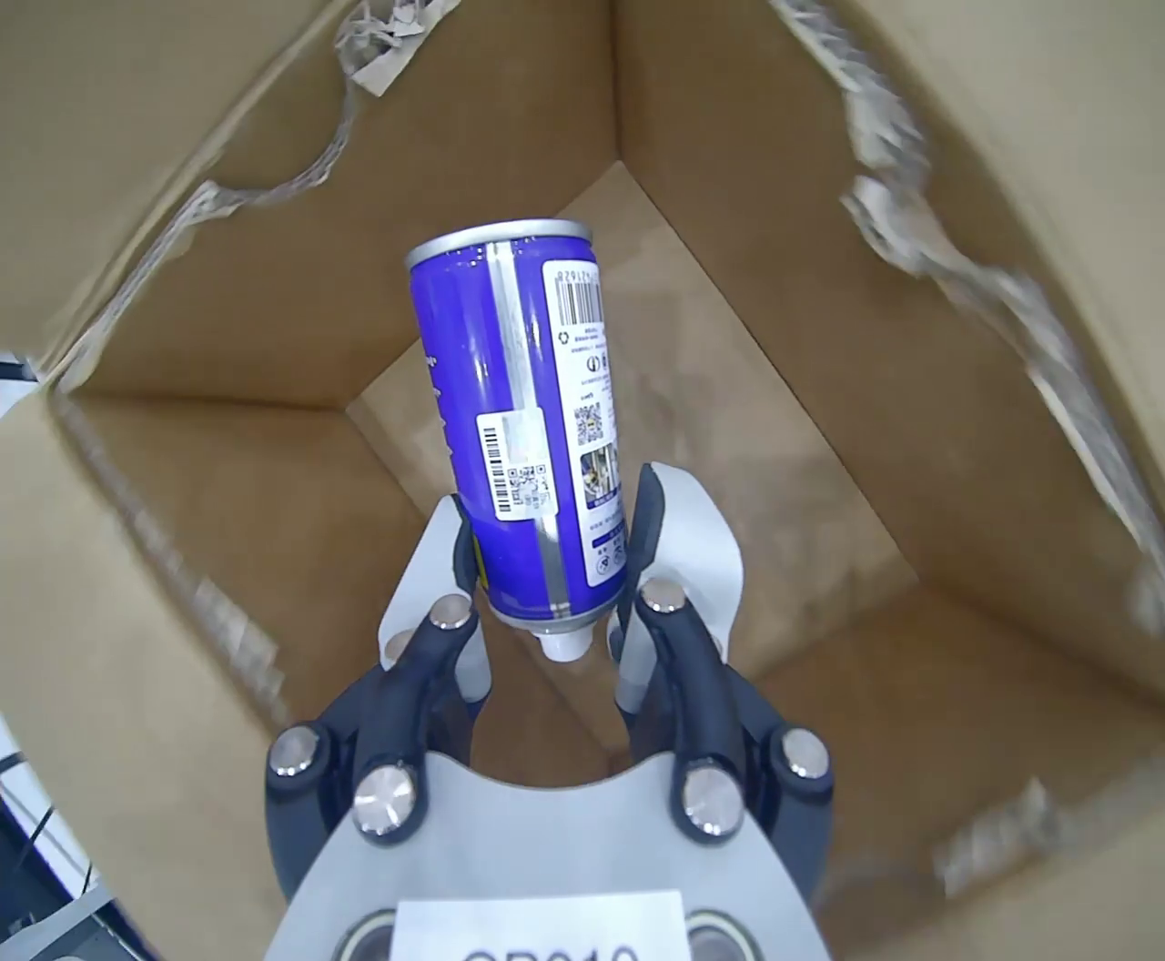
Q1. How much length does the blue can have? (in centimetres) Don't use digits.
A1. eleven centimetres

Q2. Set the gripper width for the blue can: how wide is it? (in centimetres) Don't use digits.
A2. four centimetres

